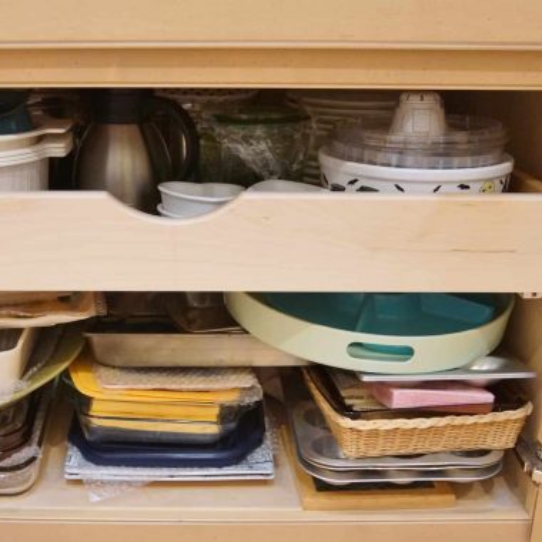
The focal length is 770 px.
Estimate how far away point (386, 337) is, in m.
0.792
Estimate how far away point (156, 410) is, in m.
0.825
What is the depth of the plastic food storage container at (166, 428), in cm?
83.3
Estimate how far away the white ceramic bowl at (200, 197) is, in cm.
76.1
